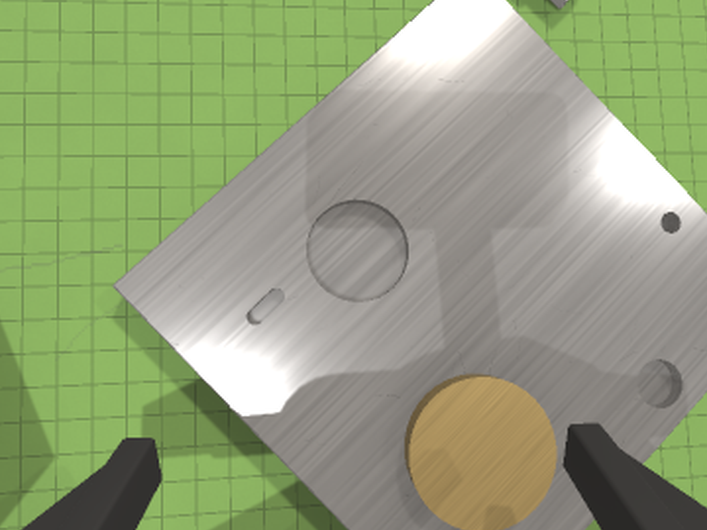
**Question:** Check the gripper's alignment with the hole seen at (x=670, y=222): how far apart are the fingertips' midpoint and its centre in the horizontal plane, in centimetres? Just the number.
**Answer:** 10.5

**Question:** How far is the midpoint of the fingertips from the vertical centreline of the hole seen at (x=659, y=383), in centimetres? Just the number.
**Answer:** 8.6

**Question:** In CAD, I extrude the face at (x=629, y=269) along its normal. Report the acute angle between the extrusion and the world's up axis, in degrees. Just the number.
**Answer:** 0

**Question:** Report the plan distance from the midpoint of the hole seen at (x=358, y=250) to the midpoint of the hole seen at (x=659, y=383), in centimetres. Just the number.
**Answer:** 9.1

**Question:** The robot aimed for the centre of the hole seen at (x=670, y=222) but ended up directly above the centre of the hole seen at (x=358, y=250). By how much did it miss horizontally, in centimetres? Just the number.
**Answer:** 9.0

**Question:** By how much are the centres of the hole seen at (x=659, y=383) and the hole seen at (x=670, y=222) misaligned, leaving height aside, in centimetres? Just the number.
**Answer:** 4.5

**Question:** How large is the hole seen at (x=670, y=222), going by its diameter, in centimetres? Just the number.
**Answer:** 0.6

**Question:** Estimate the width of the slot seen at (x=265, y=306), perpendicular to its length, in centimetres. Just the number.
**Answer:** 0.4

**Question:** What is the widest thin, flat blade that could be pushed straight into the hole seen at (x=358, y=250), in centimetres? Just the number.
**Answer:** 2.7

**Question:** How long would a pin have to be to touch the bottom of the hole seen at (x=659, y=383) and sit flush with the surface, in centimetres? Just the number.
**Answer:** 0.4

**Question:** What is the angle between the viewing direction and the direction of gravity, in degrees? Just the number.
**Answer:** 7

